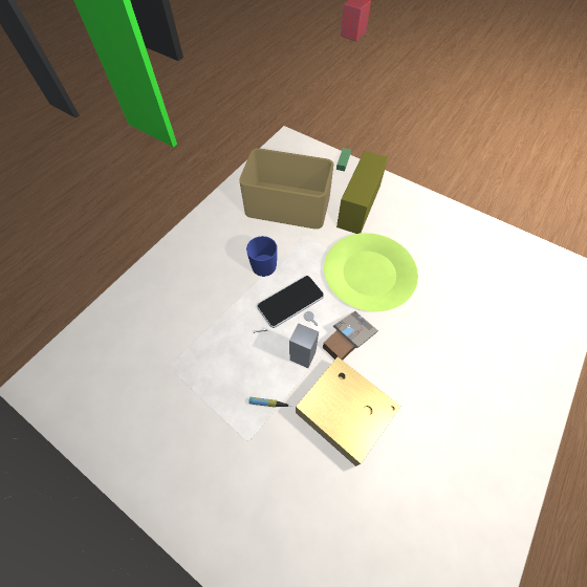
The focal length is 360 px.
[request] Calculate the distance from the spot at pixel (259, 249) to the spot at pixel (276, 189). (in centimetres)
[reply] 15.9
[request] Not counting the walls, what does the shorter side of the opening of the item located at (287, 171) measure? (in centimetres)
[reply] 13.1
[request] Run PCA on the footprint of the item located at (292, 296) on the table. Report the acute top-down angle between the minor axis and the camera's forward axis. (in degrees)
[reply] 34
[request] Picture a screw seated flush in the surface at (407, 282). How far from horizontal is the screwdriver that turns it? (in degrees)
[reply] 75
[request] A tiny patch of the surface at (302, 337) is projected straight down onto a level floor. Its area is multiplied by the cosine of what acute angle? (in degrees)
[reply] 0
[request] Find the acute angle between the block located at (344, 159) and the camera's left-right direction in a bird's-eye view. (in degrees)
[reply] 73
